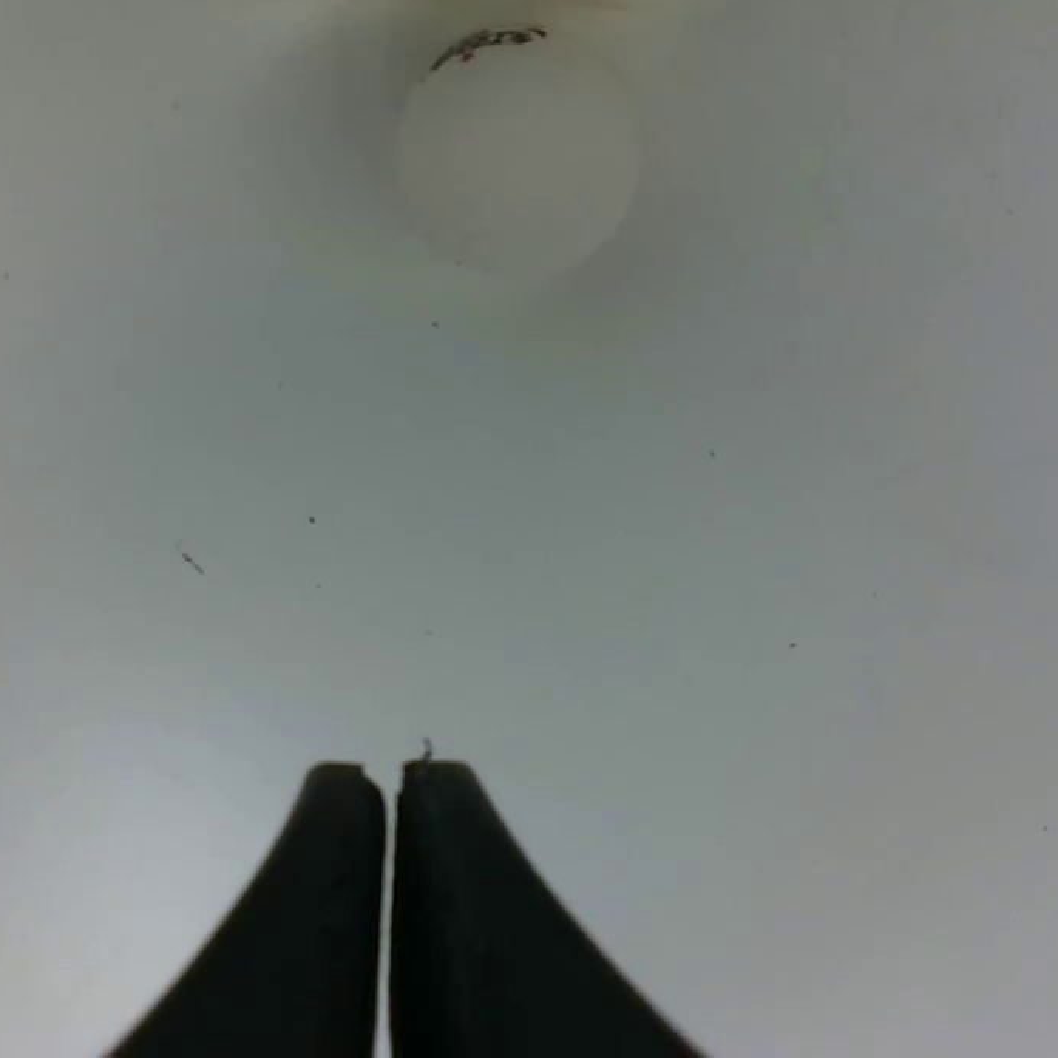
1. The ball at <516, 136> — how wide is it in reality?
38 mm
